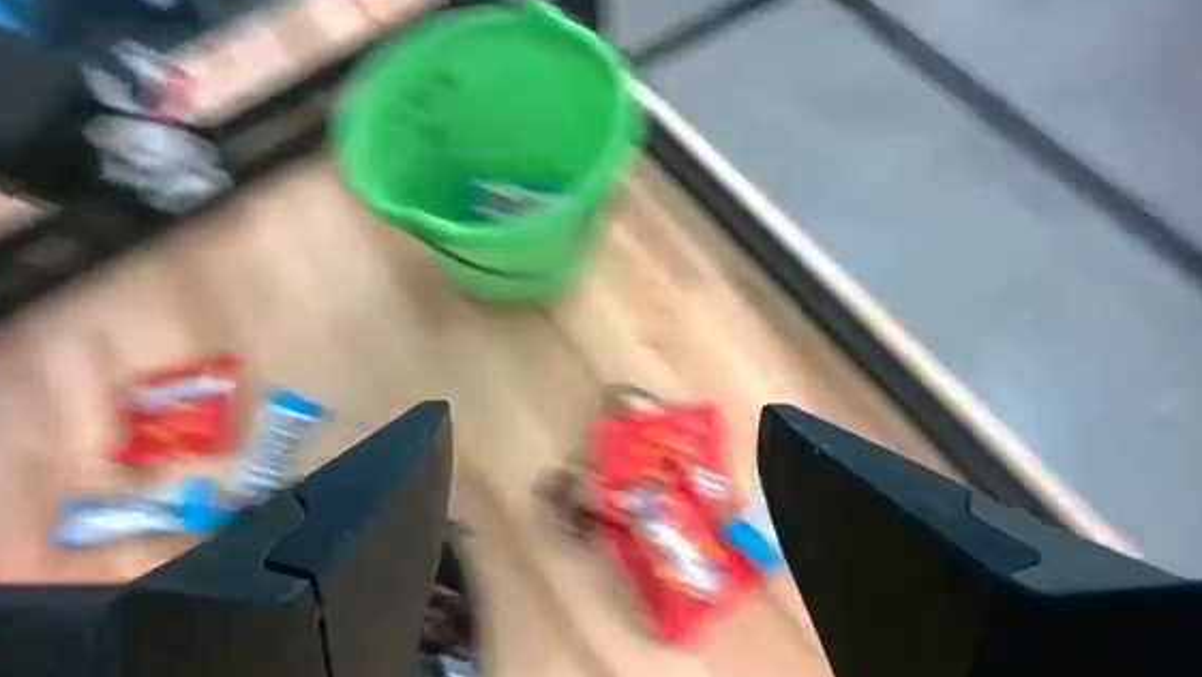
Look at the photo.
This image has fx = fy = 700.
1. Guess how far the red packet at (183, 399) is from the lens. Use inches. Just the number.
18.3
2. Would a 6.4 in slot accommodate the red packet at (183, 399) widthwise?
Yes
